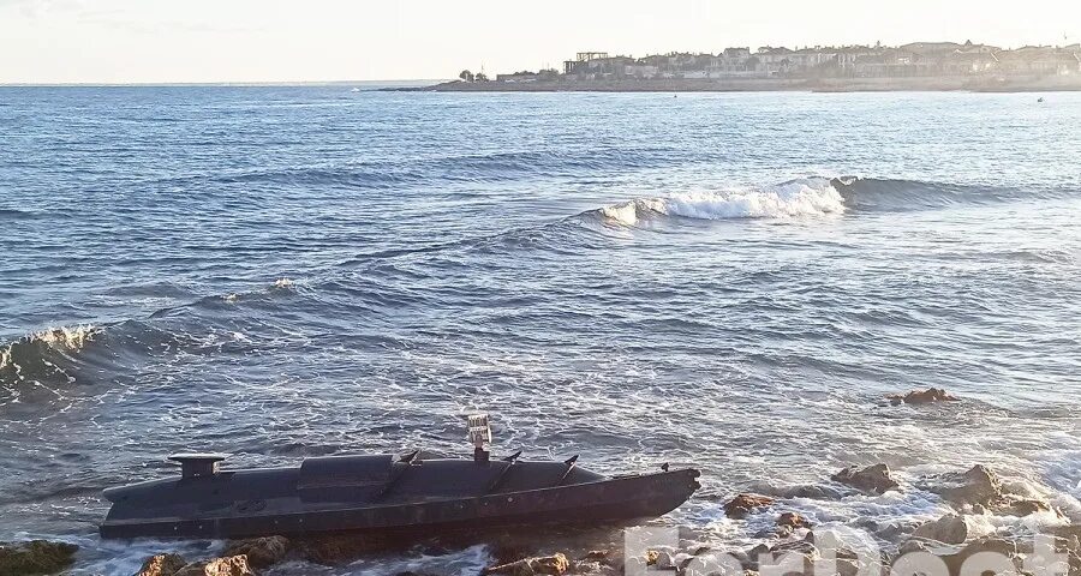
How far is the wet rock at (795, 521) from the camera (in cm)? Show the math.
Edges: (777, 518), (810, 525)
Real span ≈ 38.5 cm
Span in the image = √((810 − 777)² + (525 − 518)²) = 34 px
Focal length ≈ 1050 px
Distance from the camera = focal length × real span ÷ span in the image = 1050 × 38.5 ÷ 34 = 1189.0 cm
